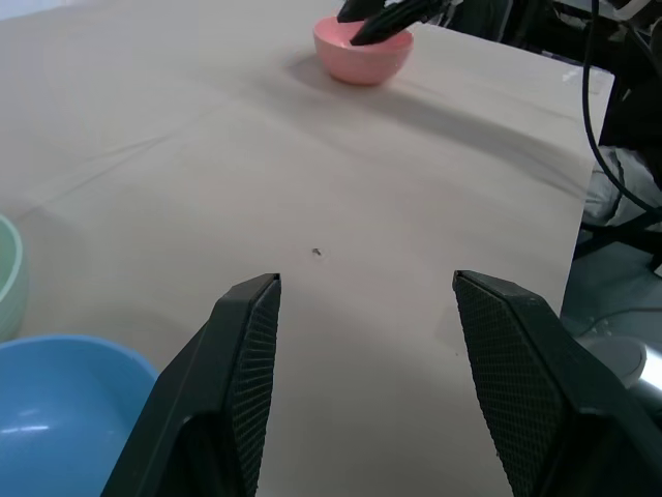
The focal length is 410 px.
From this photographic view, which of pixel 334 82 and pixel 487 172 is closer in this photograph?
pixel 487 172

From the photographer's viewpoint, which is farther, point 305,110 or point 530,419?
point 305,110

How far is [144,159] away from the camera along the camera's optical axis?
378mm

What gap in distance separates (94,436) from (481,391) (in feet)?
0.672

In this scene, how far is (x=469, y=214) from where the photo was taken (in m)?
0.365

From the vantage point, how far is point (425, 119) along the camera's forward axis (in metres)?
0.475

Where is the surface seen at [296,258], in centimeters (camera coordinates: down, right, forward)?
(0.6, -2.6, 30.8)

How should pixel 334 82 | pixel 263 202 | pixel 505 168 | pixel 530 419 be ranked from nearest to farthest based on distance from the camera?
pixel 530 419
pixel 263 202
pixel 505 168
pixel 334 82

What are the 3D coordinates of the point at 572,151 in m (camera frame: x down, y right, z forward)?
(-0.113, 0.276, 0.461)

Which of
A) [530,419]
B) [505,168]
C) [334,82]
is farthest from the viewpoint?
[334,82]

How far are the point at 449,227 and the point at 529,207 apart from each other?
94 mm

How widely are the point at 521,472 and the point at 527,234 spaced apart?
323 mm

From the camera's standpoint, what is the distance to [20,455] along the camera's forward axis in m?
0.198

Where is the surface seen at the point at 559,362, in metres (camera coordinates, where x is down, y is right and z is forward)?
(0.017, 0.035, 0.063)

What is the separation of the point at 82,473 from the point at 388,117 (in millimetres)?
422

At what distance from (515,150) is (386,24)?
0.640 ft

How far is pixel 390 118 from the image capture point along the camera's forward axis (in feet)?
1.530

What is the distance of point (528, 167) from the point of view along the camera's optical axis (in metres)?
0.430

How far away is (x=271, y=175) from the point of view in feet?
1.228

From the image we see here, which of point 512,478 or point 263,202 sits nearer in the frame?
point 512,478

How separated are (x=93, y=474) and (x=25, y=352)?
2.74 inches

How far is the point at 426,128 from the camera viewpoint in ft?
1.511

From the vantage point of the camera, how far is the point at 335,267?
12.01 inches
